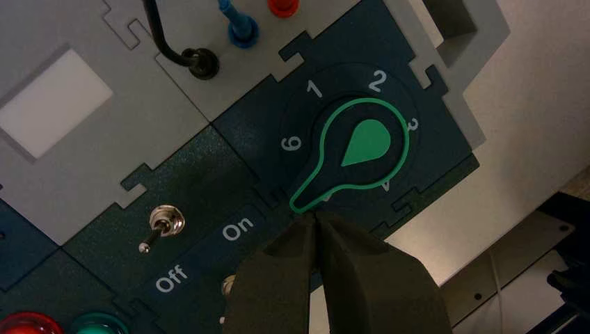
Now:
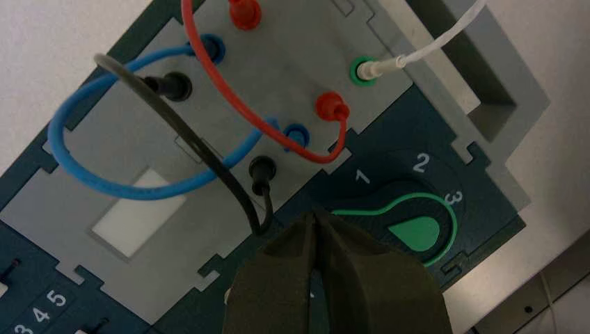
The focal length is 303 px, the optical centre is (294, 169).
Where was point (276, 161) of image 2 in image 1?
[219, 57]
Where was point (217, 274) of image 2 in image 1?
[143, 189]
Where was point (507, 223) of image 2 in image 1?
[461, 161]
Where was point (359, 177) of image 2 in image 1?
[310, 89]
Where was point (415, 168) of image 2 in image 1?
[370, 86]
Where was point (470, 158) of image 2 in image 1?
[428, 82]
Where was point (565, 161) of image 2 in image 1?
[521, 133]
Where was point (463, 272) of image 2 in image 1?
[415, 211]
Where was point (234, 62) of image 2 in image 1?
out of view
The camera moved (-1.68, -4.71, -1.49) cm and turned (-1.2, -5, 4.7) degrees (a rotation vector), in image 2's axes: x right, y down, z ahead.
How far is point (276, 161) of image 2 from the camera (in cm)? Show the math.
Match in image 1: (219, 57)
Lens distortion: small
Corrected for the turn = (219, 57) rotated by (1.2, 5, -4.7) degrees = (237, 57)
Disparity in y = 57 − 161 = -104 px
Pixels from centre = 57 − 169 = -112 px
Depth = (focal length × move down − pixels from centre × move ahead) ÷ disparity = (303 × (-4.71) − (-112) × (-1.49)) ÷ (-104) = (-1427.13 − 166.88) ÷ (-104) = -1594.01 ÷ (-104) = 15.3 cm
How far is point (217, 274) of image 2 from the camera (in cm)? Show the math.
Match in image 1: (143, 189)
Lens distortion: small
Corrected for the turn = (143, 189) rotated by (1.2, 5, -4.7) degrees = (177, 193)
Disparity in y = 193 − 274 = -81 px
Pixels from centre = 193 − 169 = 24 px
Depth = (focal length × move down − pixels from centre × move ahead) ÷ disparity = (303 × (-4.71) − 24 × (-1.49)) ÷ (-81) = (-1427.13 − (-35.76)) ÷ (-81) = -1391.37 ÷ (-81) = 17.2 cm
